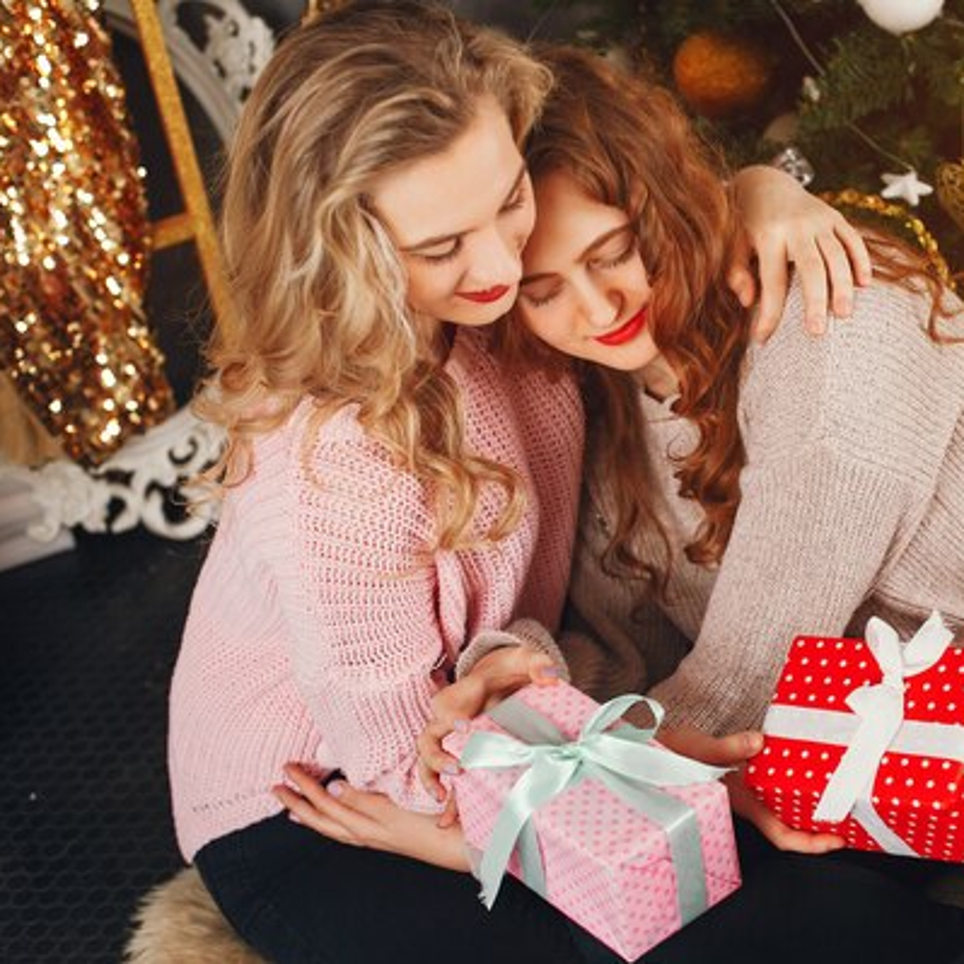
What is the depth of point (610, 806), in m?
1.417
